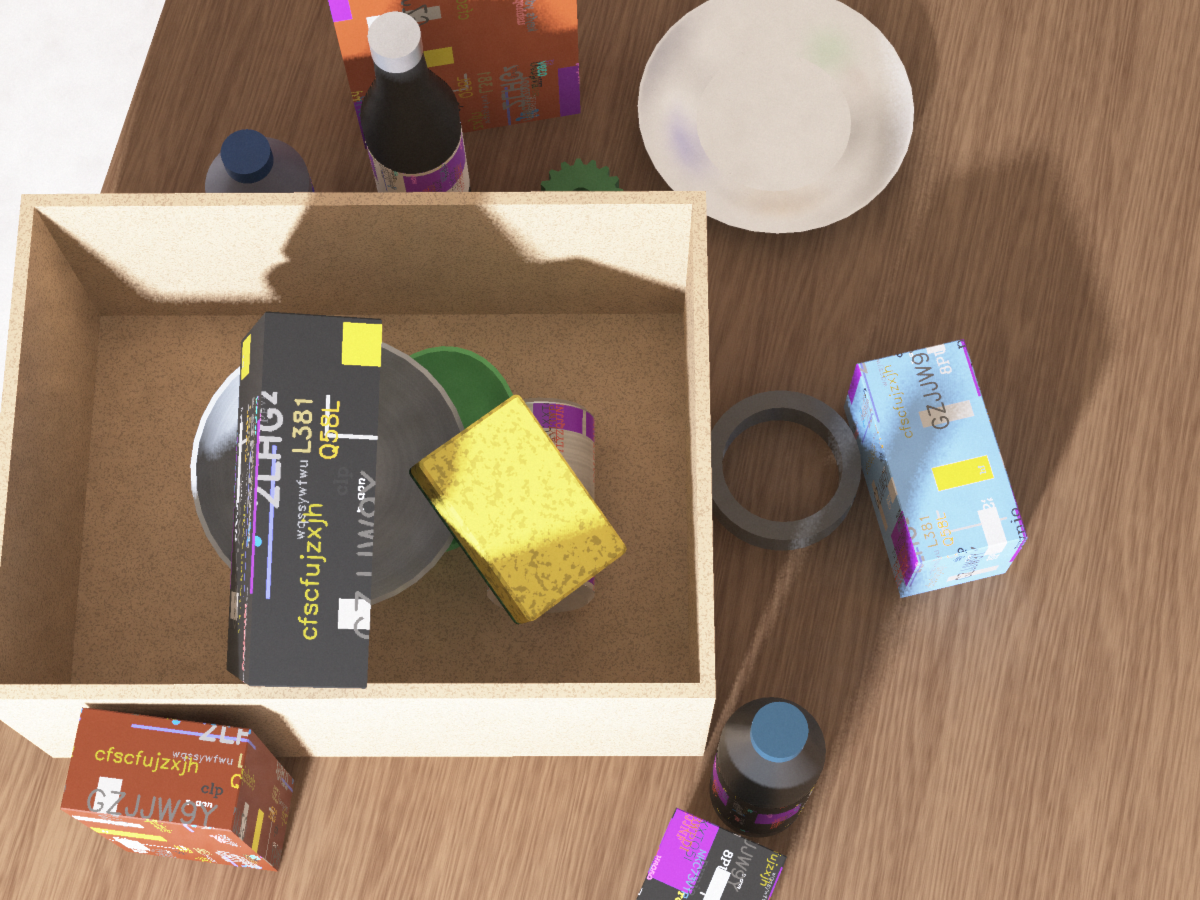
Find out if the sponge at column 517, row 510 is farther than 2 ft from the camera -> yes
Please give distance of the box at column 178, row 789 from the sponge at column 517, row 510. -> 0.8 ft
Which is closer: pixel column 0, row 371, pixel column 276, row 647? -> pixel column 276, row 647
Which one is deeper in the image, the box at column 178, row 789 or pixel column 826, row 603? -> pixel column 826, row 603
